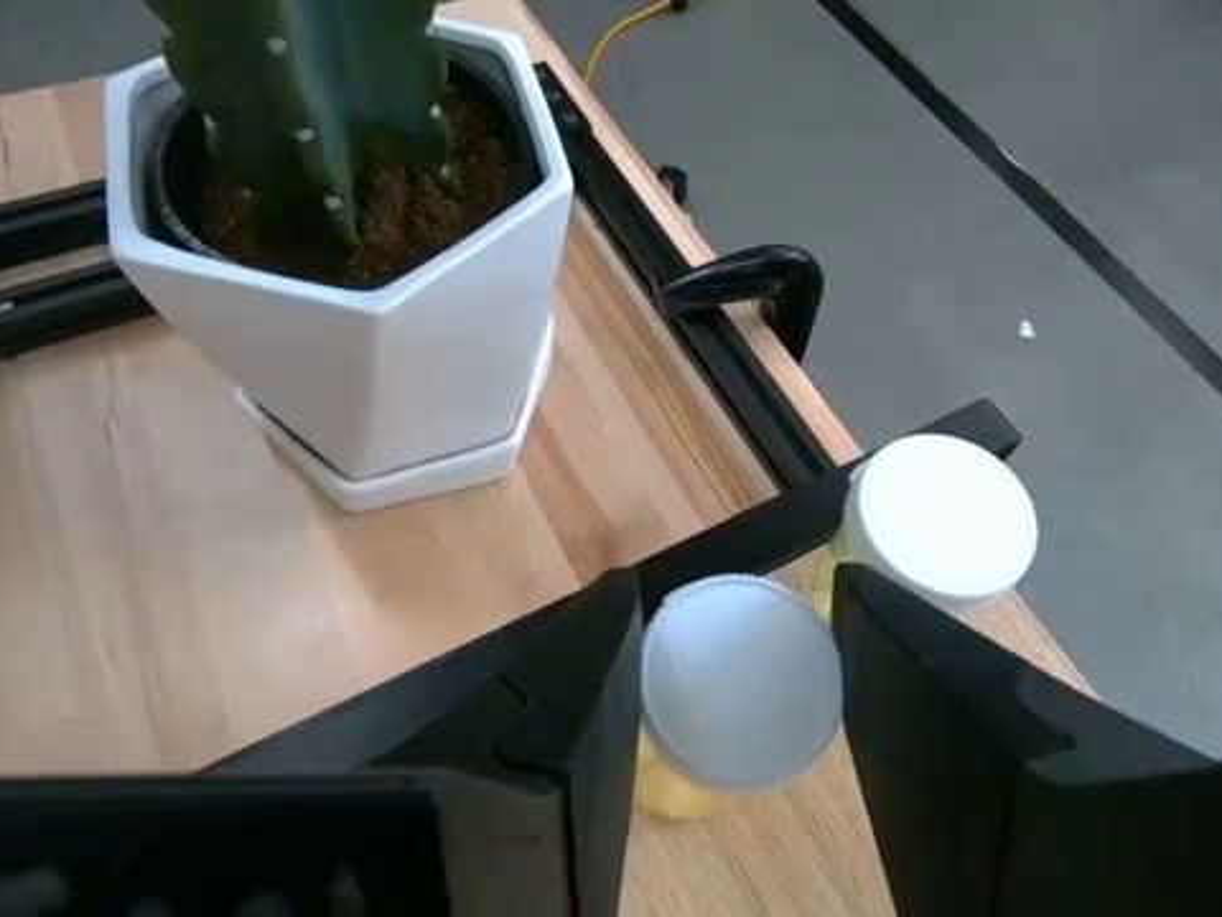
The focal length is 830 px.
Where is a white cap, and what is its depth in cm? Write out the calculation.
Position in the image: (742, 663)
Endpoints: (742, 576), (742, 790)
Apparent span = 790 - 576 = 214 px
Physical span ≈ 2.5 cm
Depth = focal length * physical span / apparent span = 830 * 2.5 / 214 = 9.7 cm
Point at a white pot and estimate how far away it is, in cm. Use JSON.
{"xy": [390, 373], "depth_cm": 24.7}
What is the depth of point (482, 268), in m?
0.239
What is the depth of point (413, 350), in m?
0.243
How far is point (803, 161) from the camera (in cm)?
172.6
